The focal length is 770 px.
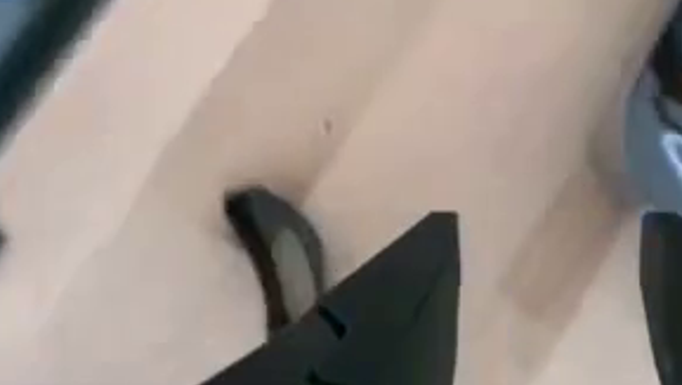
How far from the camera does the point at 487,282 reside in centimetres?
24.8

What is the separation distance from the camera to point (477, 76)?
0.819 ft

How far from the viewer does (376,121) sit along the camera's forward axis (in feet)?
0.832

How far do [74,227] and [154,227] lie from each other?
26mm

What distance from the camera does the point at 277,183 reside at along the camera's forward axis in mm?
257

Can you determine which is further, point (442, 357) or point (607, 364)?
point (607, 364)

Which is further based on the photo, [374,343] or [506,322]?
[506,322]

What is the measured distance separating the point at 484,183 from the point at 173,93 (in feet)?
0.351

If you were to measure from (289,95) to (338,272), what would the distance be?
0.198 feet

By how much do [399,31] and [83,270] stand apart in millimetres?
127

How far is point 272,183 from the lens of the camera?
257mm

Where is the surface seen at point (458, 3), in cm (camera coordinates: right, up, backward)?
(4.0, 6.4, -25.1)

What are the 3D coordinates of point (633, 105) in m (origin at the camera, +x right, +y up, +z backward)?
(0.094, 0.028, -0.233)

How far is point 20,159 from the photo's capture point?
10.52 inches

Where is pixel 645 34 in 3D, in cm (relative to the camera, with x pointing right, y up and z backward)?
(10.4, 5.3, -24.3)

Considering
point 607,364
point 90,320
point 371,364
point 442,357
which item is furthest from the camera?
point 90,320

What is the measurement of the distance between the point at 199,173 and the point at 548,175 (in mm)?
114

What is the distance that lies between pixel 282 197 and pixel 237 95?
0.037 metres

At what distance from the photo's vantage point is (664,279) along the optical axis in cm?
9.1

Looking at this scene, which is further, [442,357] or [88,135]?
[88,135]

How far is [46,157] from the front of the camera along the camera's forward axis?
10.48 inches

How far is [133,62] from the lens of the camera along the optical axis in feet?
0.866

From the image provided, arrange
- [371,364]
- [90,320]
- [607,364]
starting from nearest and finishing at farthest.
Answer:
1. [371,364]
2. [607,364]
3. [90,320]
